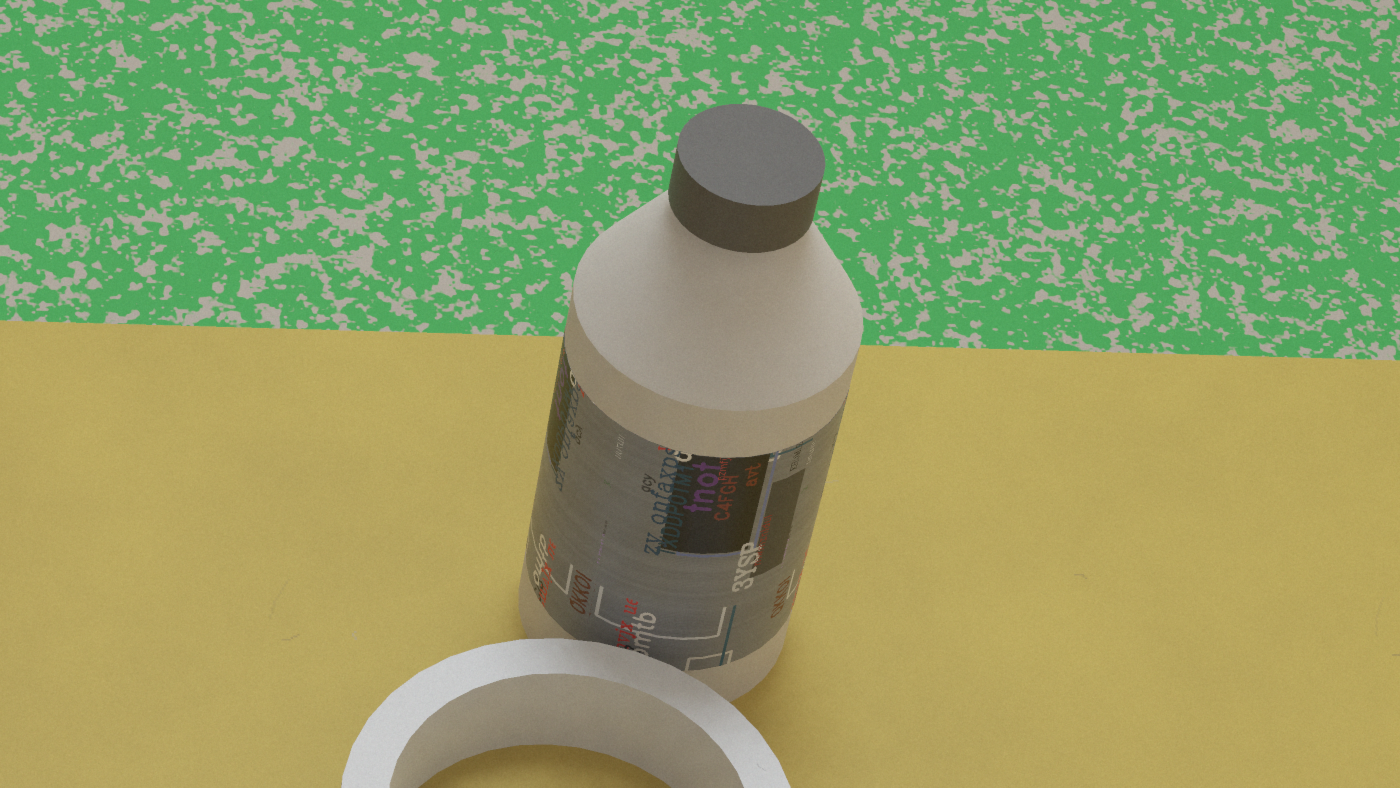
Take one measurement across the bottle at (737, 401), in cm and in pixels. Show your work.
Real size ≈ 6.0 cm
Edges: (560, 356), (838, 427)
Size in the image = √((838 - 560)² + (427 - 356)²) = 287 px
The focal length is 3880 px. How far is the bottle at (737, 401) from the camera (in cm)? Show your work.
Depth = focal length × real size / size in the image = 3880 × 6.0 / 287 = 81.1 cm
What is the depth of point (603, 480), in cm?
81.0
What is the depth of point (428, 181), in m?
2.181
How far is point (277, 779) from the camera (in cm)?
82.5
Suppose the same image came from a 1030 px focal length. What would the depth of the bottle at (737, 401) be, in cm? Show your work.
Depth = focal length × real size / size in the image = 1030 × 6.0 / 287 = 21.5 cm
